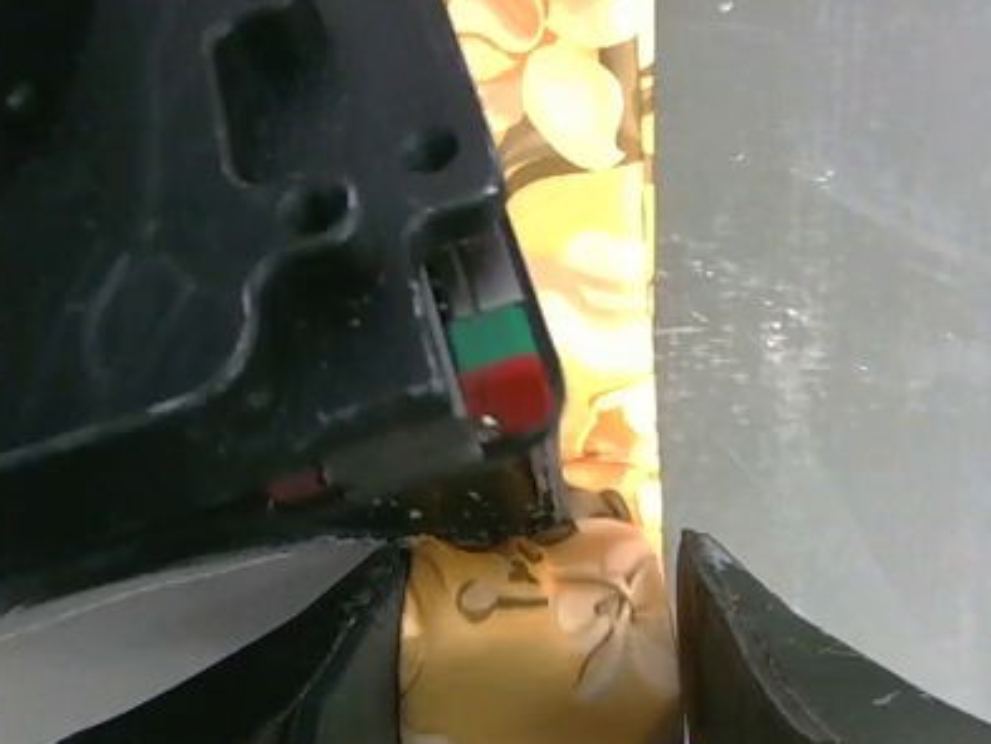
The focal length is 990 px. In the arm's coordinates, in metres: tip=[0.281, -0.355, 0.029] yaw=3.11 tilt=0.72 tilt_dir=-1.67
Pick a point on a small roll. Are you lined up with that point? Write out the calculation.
Small roll: pixel (537, 644)
Spot straight below the gripper: (547, 560)
Error right in the picture: about -0.002 m
Error up in the picture: about -0.005 m
Picture right, in the arm's axes = (cos(yaw), sin(yaw)) = (cos(3.11), sin(3.11)) = (-1.000, 0.032)
Picture up, in the arm's axes = (-sin(yaw), cos(yaw)) = (-0.032, -1.000)
Move = error right * picture right + error up * picture up = -0.002 * (-1.000, 0.032) + (-0.005) * (-0.032, -1.000) = (0.002, 0.005) m
Goal = tip + move = (0.281, -0.355) + (0.002, 0.005) = (0.283, -0.350) m
Length of the move = sqrt(0.002^2 + 0.005^2) = 0.005 m
Lined up (within 0.02 m)? 0.005 < 0.02, so yes
